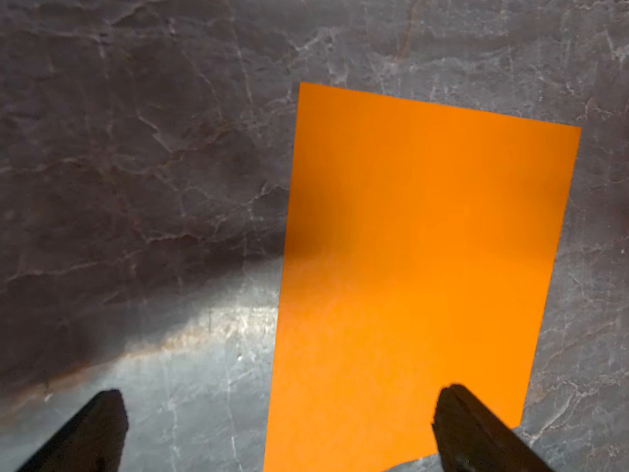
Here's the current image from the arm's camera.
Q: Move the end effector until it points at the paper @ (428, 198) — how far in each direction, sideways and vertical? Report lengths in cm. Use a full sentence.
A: The gripper is lined up with the paper once it moves 5.7 centimetres right and 2.0 centimetres up.
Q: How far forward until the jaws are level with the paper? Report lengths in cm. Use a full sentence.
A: To be level with the paper, the gripper must still advance 6.7 centimetres.
